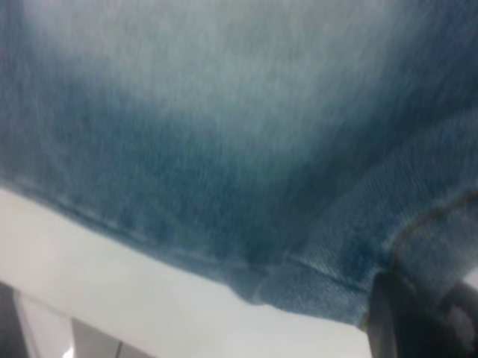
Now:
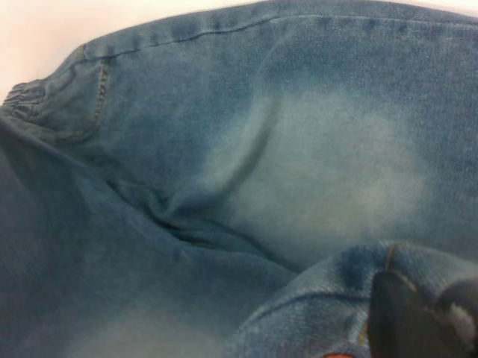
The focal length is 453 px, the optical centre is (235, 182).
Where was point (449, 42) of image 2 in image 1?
out of view
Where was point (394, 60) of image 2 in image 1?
out of view
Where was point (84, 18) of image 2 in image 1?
out of view
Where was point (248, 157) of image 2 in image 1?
out of view
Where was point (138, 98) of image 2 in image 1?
out of view
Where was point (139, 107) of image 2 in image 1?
out of view
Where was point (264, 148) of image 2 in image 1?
out of view
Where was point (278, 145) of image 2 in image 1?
out of view
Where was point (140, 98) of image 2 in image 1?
out of view
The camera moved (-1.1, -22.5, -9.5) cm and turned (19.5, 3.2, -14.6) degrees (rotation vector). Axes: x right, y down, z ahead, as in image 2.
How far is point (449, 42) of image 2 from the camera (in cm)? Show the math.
Same point in image 1: out of view, so can't triangulate
Depth ≈ 28.7 cm
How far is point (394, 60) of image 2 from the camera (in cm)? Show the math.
Same point in image 1: out of view, so can't triangulate
Depth ≈ 30.0 cm
